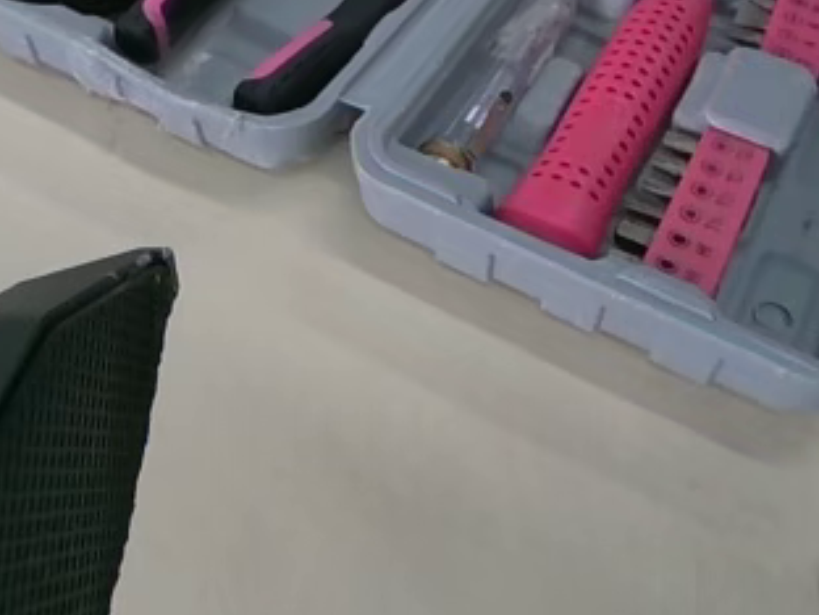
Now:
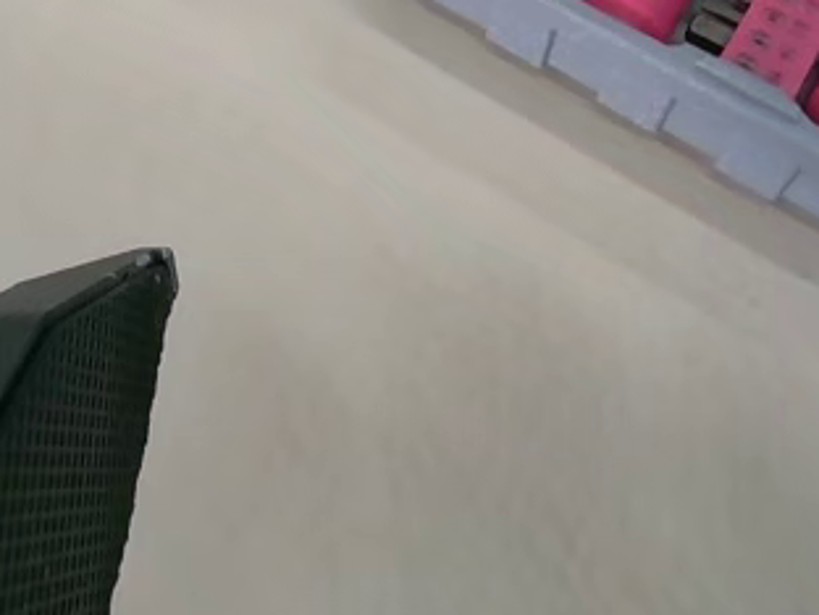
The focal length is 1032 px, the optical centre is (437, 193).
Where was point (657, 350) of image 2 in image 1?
[607, 543]
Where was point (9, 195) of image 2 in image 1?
hidden
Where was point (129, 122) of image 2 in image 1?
hidden
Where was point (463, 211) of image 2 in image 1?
[424, 428]
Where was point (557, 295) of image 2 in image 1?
[513, 500]
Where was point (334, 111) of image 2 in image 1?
[305, 345]
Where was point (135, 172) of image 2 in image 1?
hidden
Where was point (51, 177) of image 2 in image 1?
hidden
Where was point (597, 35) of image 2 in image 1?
[528, 257]
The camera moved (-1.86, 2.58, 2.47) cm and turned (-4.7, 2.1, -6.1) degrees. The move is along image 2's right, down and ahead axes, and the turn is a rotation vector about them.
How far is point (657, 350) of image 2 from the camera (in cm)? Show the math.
Same point in image 1: (607, 543)
Lens distortion: small
Without the rotation = (607, 543) rotated by (4.7, -2.1, 6.1) degrees = (532, 463)
Parallax in x = 532 − 657 = -125 px
Pixels from centre = 532 − 437 = 95 px
Depth = (focal length × move right − pixels from centre × move ahead) / parallax = (1032 × (-1.86) − 95 × 2.47) / (-125) = (-1919.52 − 234.65) / (-125) = -2154.17 / (-125) = 17.2 cm
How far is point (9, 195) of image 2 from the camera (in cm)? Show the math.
Same point in image 1: hidden, so can't triangulate
Depth by eye ≈ 17.4 cm
